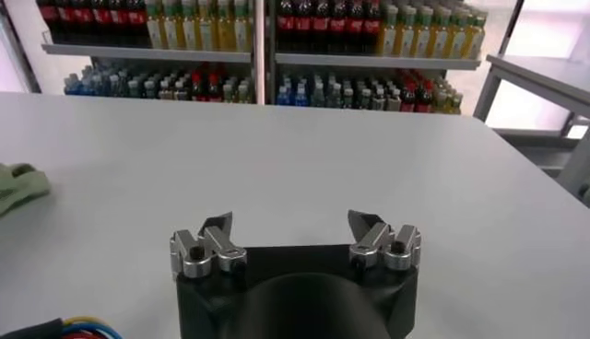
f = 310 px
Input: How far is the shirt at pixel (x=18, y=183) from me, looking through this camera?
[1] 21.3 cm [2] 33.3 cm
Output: 2
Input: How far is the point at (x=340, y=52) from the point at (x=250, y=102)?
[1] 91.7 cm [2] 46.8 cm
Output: 2
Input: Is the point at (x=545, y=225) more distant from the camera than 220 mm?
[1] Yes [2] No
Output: 1
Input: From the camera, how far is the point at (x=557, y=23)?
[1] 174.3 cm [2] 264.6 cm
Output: 1
